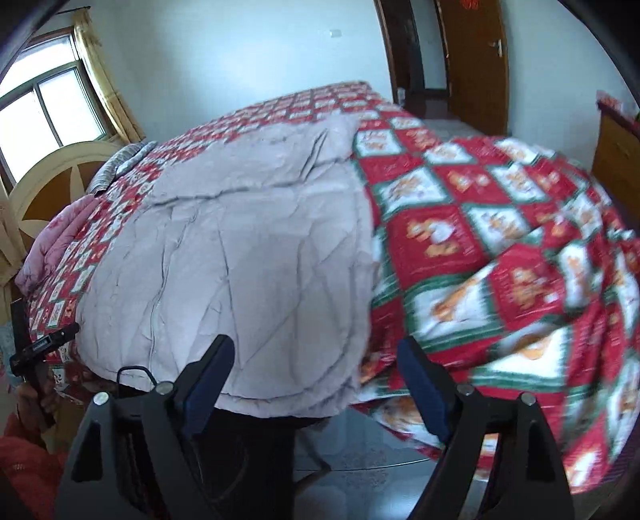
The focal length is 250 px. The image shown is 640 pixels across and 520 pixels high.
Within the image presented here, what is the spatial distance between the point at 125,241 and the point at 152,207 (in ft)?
0.299

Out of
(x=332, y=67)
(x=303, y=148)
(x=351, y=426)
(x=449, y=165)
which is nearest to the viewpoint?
(x=449, y=165)

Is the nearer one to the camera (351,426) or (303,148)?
(303,148)

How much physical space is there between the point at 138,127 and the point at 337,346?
7.868 ft

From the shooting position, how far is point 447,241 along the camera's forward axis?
0.672 ft

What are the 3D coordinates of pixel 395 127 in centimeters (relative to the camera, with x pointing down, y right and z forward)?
(-32.9, 18.8, 46.0)

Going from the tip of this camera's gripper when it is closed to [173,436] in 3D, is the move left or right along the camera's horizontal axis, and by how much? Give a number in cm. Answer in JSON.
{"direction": "left", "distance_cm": 3.8}

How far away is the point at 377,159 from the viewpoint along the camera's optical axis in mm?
368

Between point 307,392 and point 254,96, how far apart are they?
2.450m

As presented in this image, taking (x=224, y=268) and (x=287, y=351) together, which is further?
(x=224, y=268)

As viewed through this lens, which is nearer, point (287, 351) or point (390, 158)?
point (287, 351)

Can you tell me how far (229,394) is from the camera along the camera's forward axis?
0.596 ft

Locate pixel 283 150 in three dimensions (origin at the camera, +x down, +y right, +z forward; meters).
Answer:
(-0.207, -0.048, 0.373)

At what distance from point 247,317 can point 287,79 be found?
2.353 meters

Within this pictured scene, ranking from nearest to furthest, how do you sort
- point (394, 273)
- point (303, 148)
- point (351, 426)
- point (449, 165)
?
point (394, 273) → point (449, 165) → point (303, 148) → point (351, 426)

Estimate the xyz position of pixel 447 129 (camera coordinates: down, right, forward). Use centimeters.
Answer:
(-146.9, 137.4, 190.1)

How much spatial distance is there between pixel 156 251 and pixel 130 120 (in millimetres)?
2089

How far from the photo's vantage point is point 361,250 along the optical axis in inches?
9.01

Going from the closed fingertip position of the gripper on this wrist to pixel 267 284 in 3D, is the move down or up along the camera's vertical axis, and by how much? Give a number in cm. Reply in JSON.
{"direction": "up", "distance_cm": 2.8}

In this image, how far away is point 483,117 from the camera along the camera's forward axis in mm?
1597

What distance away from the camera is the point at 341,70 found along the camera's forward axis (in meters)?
1.664

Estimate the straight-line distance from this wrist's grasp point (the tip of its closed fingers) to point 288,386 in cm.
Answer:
7.0

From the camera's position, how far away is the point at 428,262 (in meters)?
0.198

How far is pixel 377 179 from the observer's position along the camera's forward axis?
33.0 cm

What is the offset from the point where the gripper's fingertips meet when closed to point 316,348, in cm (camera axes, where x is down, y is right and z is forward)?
(2.0, 0.2, 5.6)

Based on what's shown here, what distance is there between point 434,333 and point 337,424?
1.719 feet

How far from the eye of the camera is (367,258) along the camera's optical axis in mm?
224
